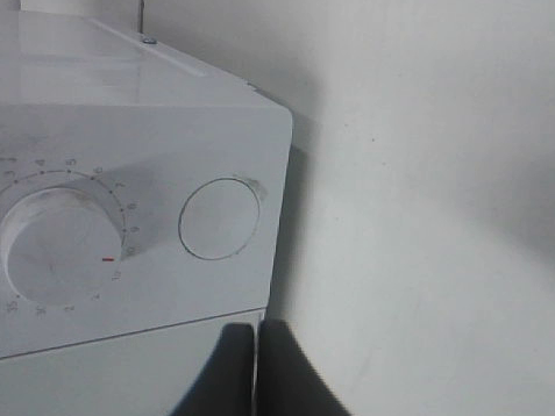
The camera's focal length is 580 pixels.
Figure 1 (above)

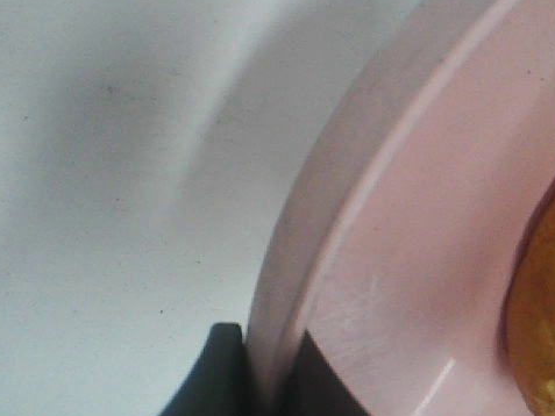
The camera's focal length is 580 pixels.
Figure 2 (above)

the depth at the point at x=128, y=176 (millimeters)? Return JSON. {"answer_mm": 188}
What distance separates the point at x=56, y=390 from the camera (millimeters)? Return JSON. {"answer_mm": 193}
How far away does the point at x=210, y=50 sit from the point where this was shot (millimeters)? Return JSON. {"answer_mm": 193}
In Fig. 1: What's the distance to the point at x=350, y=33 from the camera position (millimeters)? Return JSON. {"answer_mm": 222}
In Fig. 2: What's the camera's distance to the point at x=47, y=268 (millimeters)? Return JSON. {"answer_mm": 181}
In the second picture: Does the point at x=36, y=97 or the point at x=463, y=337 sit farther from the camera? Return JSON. {"answer": "point at x=36, y=97"}
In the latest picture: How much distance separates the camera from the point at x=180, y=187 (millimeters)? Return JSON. {"answer_mm": 199}
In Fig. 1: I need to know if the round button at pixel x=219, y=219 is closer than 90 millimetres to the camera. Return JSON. {"answer": false}
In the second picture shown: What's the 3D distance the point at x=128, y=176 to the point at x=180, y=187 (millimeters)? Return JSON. {"answer_mm": 19}
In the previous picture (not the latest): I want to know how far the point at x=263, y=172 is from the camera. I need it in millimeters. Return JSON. {"answer_mm": 228}
